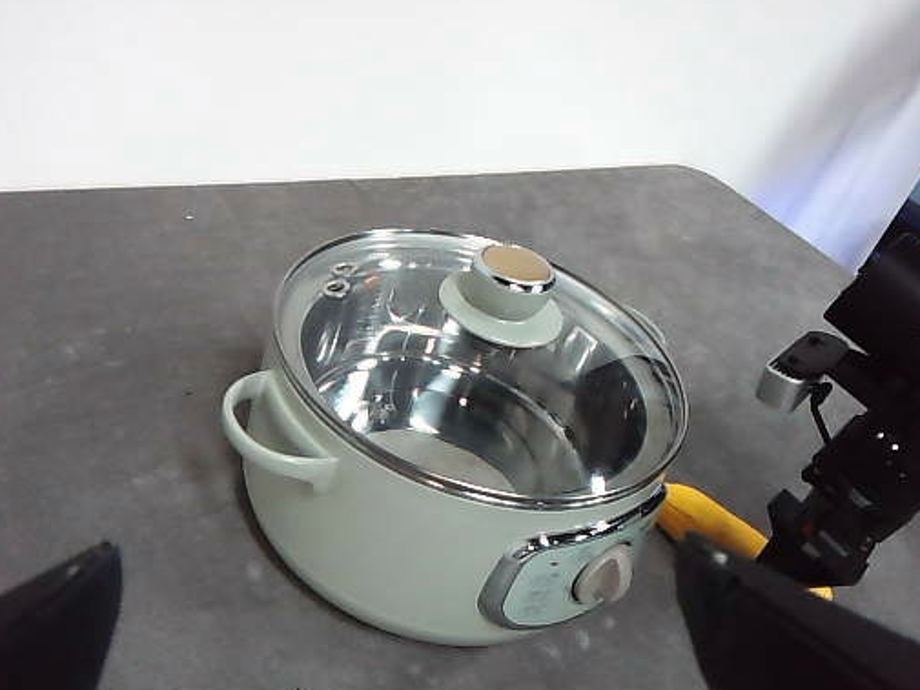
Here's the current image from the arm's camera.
Estimate the distance from the fingertips to the pot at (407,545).
Answer:
My estimate: 273 millimeters.
